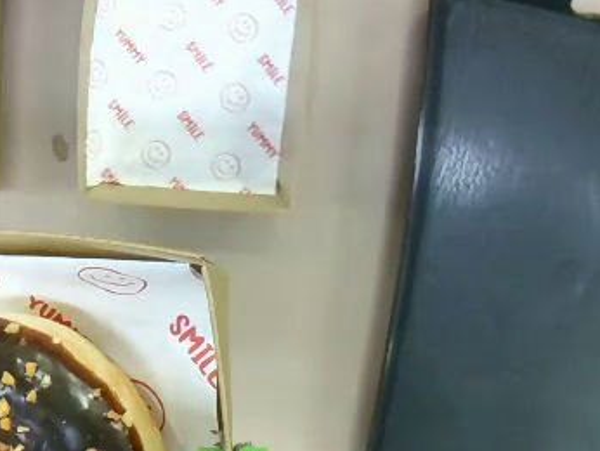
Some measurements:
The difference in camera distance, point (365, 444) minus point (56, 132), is 6 centimetres.
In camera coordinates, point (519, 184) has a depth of 41 centimetres.
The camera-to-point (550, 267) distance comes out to 42 centimetres.
